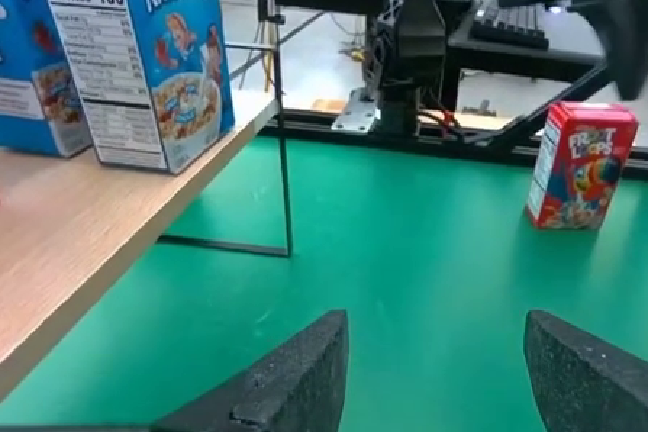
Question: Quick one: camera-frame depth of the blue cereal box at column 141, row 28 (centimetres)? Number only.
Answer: 19.4

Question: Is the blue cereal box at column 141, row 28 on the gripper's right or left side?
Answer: left

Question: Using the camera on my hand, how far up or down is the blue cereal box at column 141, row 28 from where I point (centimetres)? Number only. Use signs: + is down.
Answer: -7.5

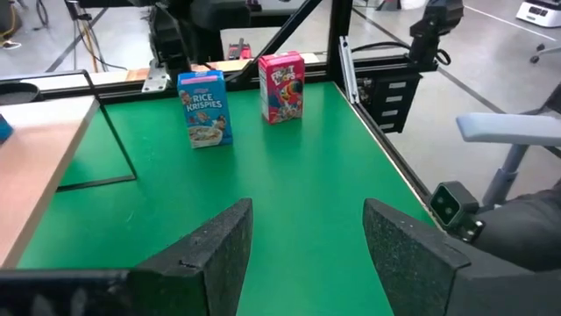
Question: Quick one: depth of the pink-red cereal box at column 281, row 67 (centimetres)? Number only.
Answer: 48.9

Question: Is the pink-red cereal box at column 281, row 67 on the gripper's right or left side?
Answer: left

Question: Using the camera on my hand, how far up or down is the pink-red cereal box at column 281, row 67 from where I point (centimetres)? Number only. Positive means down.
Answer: -4.0

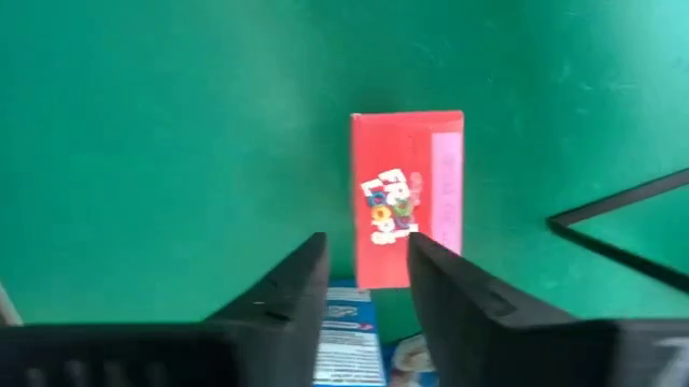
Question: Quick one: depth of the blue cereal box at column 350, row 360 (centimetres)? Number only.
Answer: 16.8

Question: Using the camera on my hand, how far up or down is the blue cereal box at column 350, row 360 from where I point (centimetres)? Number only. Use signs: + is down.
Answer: +8.0

